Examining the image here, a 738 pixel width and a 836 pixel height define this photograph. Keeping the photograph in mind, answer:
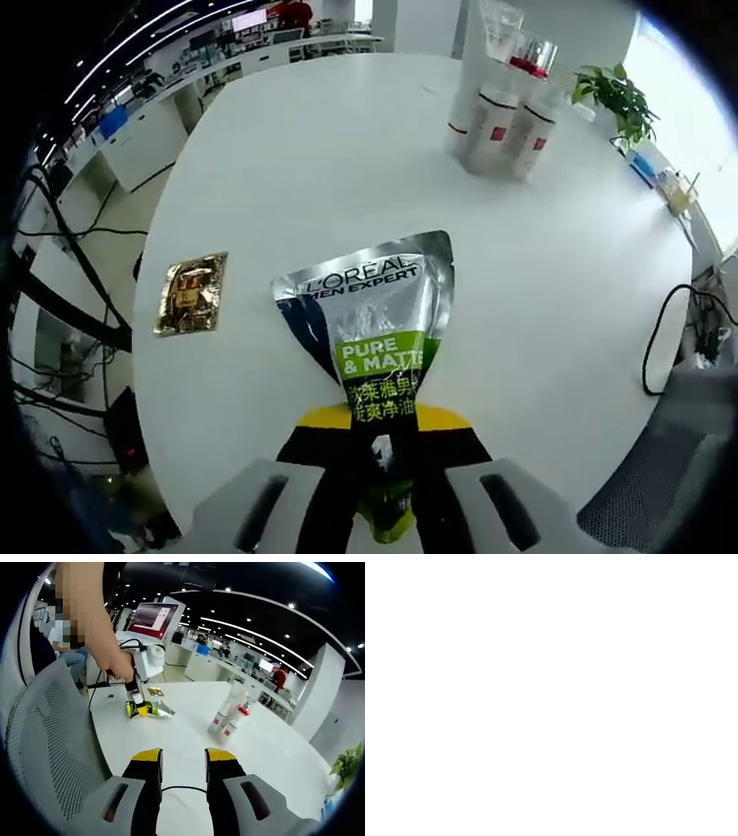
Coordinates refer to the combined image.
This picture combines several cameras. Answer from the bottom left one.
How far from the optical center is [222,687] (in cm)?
92.2

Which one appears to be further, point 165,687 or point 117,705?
point 165,687

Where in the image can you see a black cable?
(183, 787)

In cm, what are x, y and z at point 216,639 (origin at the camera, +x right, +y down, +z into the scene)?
(144.8, -249.9, 475.6)

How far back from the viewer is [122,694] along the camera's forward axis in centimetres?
40.6

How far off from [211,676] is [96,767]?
2.852 meters

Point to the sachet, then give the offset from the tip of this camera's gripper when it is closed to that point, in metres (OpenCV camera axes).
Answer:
[149, 710], offset (-0.111, -0.016, 0.220)

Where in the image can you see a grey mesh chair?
[54,745]

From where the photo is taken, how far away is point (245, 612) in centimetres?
282.1

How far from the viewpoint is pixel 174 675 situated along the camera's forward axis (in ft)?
10.278

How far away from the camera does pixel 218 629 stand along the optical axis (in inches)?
187.46

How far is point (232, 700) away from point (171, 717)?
205 mm

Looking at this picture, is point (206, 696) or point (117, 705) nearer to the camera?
point (117, 705)

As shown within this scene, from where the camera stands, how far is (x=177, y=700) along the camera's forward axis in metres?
0.513

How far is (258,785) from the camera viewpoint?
4.3cm

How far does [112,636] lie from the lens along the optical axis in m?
0.187

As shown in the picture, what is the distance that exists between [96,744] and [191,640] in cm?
352.4

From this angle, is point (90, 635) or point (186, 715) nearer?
point (90, 635)

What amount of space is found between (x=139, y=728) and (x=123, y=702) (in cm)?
12.6

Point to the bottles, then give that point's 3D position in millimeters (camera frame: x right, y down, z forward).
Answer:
(229,729), at (133, 95, 323)

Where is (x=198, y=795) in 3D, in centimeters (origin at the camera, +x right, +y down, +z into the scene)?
(3.0, 20.2, 18.6)
